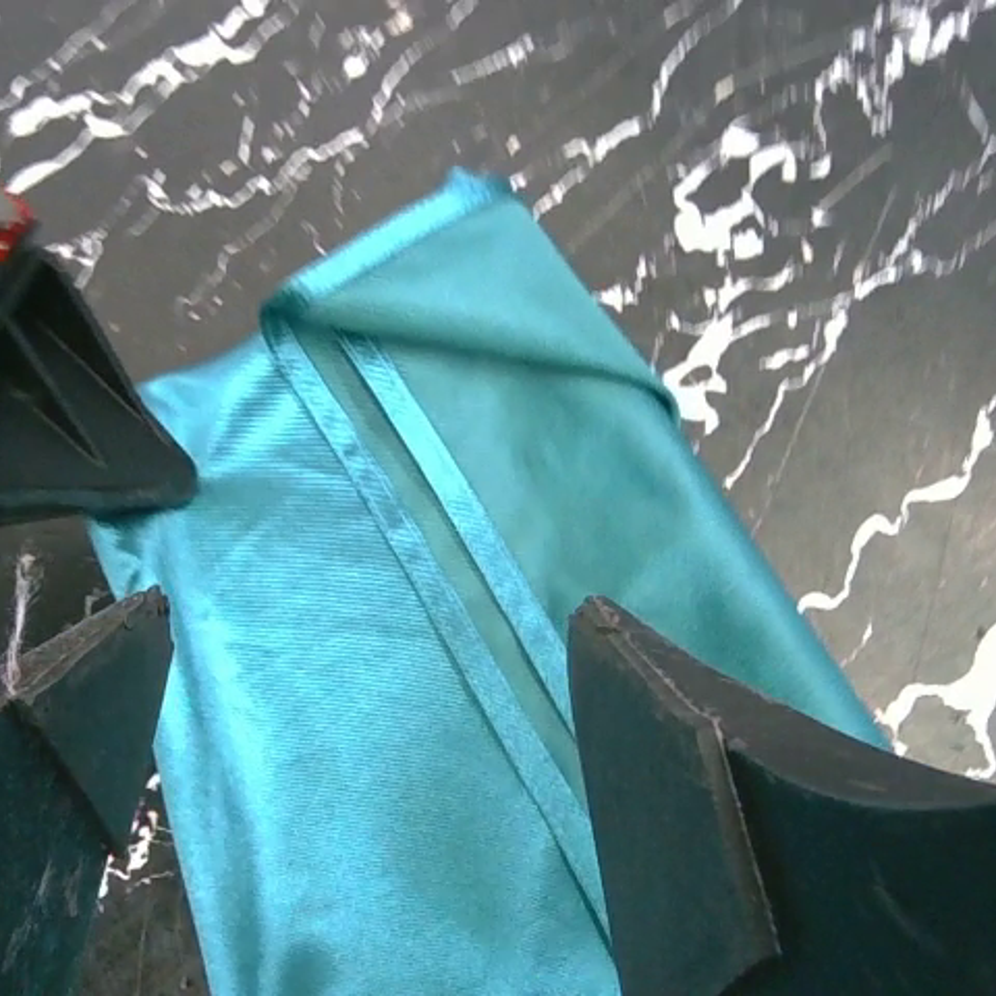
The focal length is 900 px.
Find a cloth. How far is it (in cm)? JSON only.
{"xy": [453, 478], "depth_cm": 24.4}
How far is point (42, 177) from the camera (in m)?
0.33
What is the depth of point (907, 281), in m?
0.23
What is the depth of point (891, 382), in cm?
22.7
